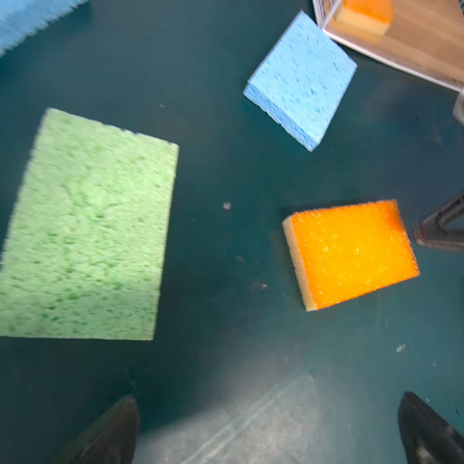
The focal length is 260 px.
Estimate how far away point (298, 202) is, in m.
0.217
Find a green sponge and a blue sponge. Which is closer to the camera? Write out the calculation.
Green sponge: pixel (78, 277), depth: about 12.9 cm
Blue sponge: pixel (297, 84), depth: about 22.6 cm
Depths: 12.9 < 22.6
Closer to the camera: green sponge
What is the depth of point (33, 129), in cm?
15.5
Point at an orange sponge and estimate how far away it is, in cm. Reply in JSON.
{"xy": [348, 244], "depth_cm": 20.5}
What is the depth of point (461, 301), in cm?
27.2
